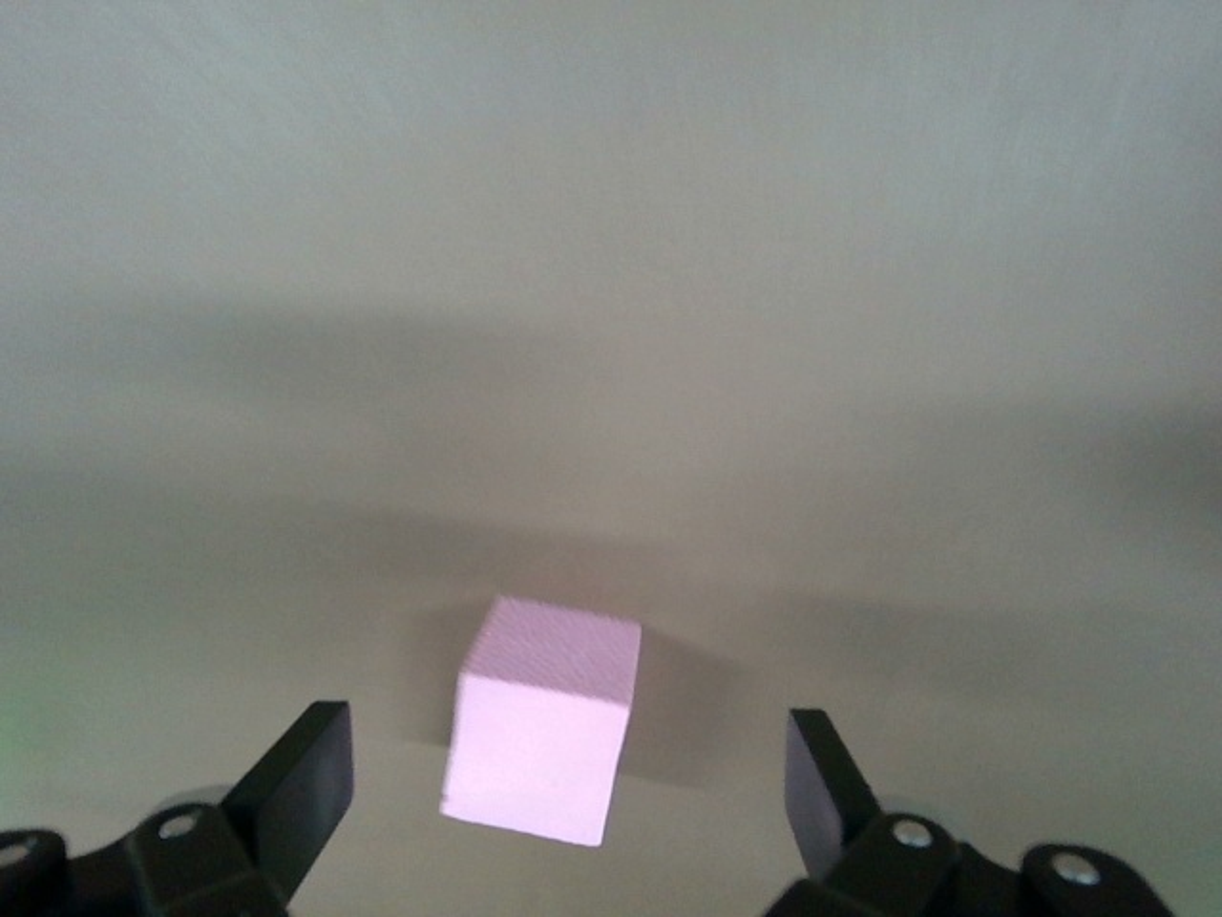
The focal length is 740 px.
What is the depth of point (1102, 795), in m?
0.31
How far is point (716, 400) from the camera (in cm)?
26.9
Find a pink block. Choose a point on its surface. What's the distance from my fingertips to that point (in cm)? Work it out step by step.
Where the fingertips would meet: at (570, 746), depth ≈ 16.4 cm
Pink block: at (548, 669), depth ≈ 25.6 cm
Forward = object depth − fingertip depth = 25.6 − 16.4 = 9.2 cm
Right of the fingertips ≈ -1.3 cm
Down from the fingertips ≈ 0.8 cm
Distance = √(forward² + right² + down²) = √(9.2² + (-1.3)² + 0.8²) = 9.3 cm
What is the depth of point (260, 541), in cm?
30.5
